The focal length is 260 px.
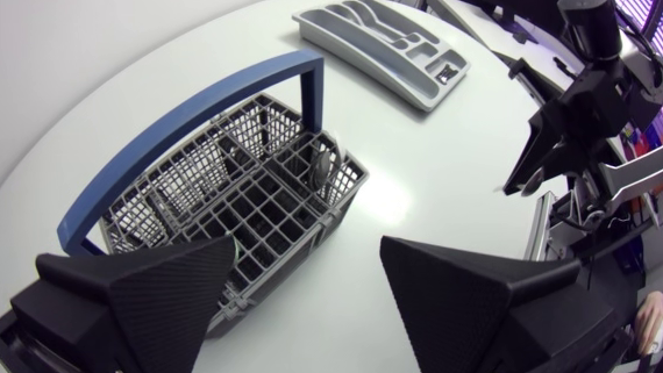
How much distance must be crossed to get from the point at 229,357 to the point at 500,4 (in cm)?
145.7

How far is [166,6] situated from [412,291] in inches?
27.92

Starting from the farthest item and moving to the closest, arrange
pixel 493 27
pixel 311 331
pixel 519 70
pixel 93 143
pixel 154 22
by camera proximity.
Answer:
pixel 493 27 → pixel 154 22 → pixel 93 143 → pixel 311 331 → pixel 519 70

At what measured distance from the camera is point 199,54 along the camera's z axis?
470 mm

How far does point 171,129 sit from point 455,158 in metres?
0.428

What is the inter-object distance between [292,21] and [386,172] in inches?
18.73

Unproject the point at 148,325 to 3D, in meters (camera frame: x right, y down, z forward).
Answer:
(-0.042, 0.034, 0.045)

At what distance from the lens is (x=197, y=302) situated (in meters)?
0.070

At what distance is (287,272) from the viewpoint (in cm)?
27.3

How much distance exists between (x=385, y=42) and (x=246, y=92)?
1.508 ft

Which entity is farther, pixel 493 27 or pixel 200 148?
pixel 493 27

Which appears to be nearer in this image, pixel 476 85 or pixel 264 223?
pixel 264 223

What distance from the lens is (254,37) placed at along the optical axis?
1.697 feet

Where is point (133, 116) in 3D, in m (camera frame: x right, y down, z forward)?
(-0.359, -0.125, 0.368)

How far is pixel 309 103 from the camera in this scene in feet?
0.698

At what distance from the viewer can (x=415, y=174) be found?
39.0 centimetres

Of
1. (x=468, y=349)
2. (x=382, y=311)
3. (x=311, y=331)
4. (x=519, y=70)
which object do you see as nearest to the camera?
(x=468, y=349)

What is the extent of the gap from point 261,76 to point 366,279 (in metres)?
0.257

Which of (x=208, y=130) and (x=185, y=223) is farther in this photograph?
(x=208, y=130)

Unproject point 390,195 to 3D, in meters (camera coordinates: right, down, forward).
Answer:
(0.083, 0.013, 0.366)

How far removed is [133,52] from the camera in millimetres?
436

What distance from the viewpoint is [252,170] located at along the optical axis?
8.50 inches

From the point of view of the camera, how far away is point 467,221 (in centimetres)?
36.4
